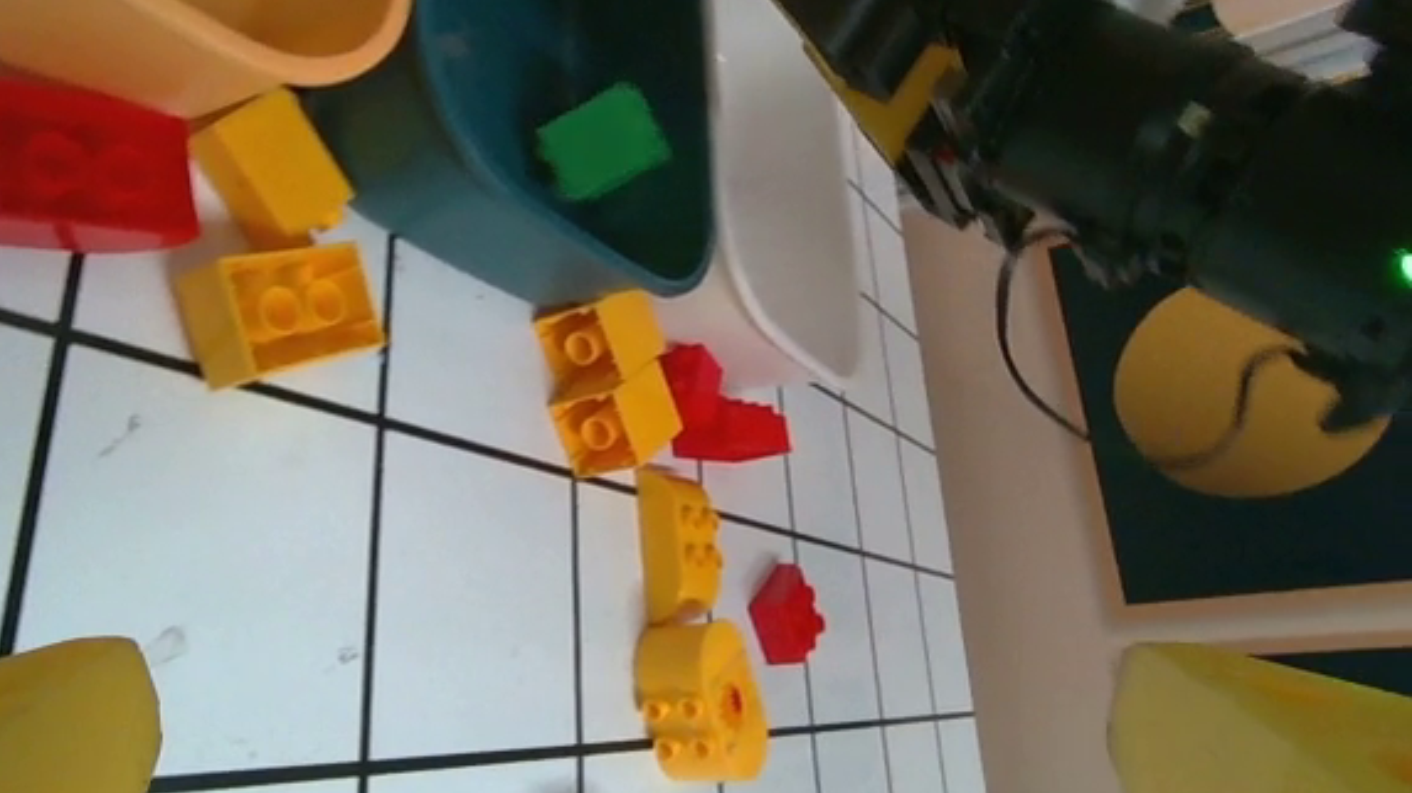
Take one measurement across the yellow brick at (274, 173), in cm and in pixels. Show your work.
Real span ≈ 3.4 cm
Endpoints: (226, 204), (322, 144)
Span in pixels = √((322 − 226)² + (204 − 144)²) = 113 px
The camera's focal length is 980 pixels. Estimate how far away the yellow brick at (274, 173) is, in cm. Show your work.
Depth = focal length × real span / span in pixels = 980 × 3.4 / 113 = 29.5 cm
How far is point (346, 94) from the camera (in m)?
0.284
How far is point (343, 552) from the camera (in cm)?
28.1
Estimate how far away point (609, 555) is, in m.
0.389
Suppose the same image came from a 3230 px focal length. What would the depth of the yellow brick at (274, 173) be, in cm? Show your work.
Depth = focal length × real span / span in pixels = 3230 × 3.4 / 113 = 97.2 cm
